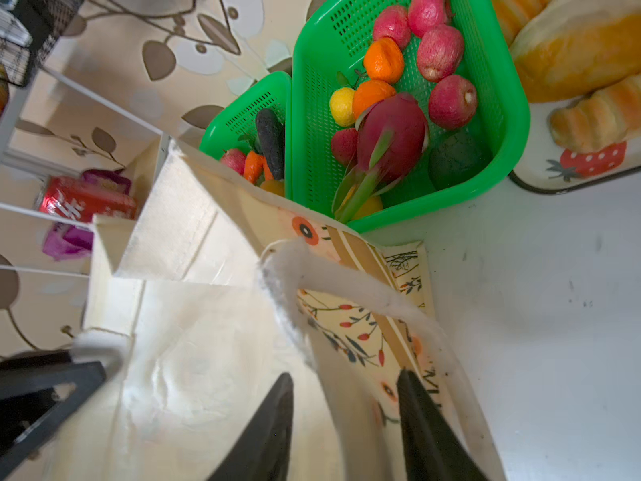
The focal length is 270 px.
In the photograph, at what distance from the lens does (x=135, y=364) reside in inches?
9.00

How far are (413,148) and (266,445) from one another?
0.297 m

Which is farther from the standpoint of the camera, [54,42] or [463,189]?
[54,42]

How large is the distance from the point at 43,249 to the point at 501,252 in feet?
2.546

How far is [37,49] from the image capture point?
0.337 meters

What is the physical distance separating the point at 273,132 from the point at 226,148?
169 millimetres

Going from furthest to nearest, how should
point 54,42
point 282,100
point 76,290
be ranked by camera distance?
point 76,290 → point 282,100 → point 54,42

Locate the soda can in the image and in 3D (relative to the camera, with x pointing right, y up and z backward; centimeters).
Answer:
[81,201], at (-35.4, 5.5, -44.0)

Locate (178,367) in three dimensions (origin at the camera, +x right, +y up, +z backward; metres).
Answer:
(-0.117, -0.099, -0.241)

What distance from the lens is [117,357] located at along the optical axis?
224 mm

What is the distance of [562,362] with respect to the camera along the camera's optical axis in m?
0.228

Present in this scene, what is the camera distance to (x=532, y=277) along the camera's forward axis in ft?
0.836

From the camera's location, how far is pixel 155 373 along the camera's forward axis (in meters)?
0.236

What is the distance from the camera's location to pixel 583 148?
237 millimetres

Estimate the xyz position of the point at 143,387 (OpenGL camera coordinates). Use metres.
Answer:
(-0.141, -0.110, -0.234)

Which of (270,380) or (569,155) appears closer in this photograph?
(270,380)

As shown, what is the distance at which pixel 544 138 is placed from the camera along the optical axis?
0.266 meters

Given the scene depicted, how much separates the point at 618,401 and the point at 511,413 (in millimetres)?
82
